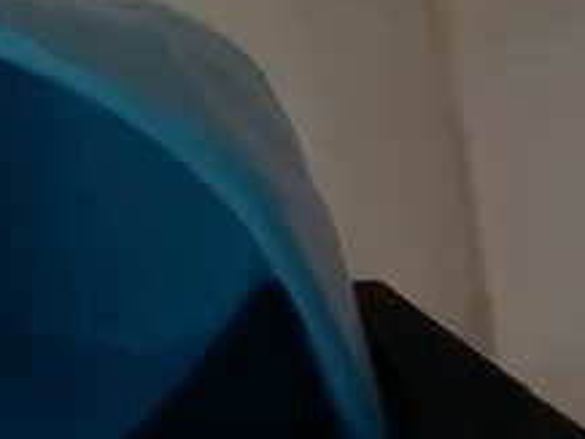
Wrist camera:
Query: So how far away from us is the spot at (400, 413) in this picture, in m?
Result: I'd estimate 0.078 metres.
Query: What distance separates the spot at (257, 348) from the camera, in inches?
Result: Approximately 3.4 inches.
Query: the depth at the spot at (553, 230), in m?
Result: Around 0.247 metres.
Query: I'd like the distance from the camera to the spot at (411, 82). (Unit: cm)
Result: Estimated at 23.9 centimetres.
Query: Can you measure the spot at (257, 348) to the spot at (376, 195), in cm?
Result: About 17.6 centimetres.
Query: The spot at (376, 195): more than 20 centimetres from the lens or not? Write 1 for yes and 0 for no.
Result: 1
